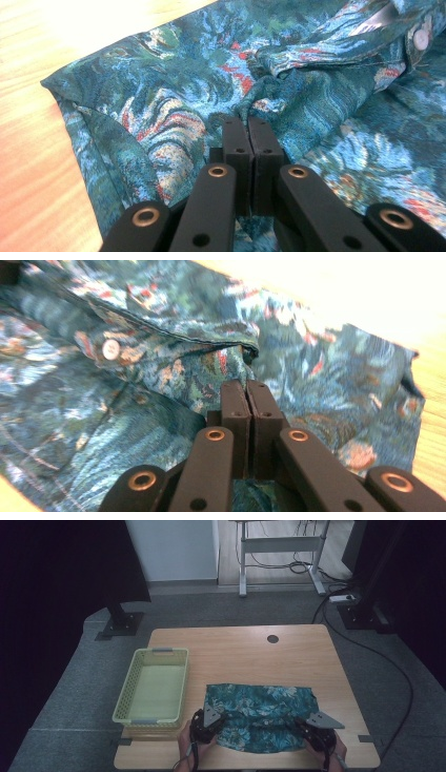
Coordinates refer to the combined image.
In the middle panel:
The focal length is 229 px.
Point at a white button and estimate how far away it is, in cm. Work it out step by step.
Location: (111, 348)
Endpoints: (111, 339), (111, 360)
Size in the image = 360 − 339 = 21 px
Physical size ≈ 1.5 cm
Distance from the camera = focal length × physical size / size in the image = 229 × 1.5 / 21 = 16.4 cm
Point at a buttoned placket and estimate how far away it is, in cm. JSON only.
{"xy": [158, 349], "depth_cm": 15.2}
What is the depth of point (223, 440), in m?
0.070
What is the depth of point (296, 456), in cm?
6.2
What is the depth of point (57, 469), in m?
0.127
